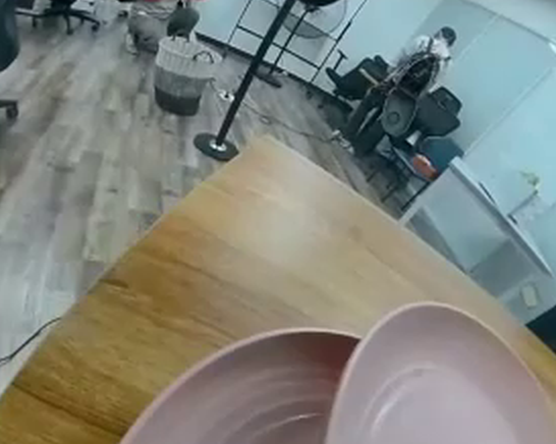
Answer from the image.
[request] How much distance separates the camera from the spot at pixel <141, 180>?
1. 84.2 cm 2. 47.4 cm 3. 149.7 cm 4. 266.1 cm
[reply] 3
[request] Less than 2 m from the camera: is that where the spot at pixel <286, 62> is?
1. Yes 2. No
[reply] 2
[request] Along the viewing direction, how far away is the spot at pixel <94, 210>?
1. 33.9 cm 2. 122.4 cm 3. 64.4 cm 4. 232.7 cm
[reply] 2
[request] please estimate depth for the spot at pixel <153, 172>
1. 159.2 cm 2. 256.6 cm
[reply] 1
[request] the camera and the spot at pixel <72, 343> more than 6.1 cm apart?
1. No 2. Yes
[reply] 2
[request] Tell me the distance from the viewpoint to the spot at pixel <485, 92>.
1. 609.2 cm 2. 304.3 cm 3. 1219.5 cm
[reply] 2
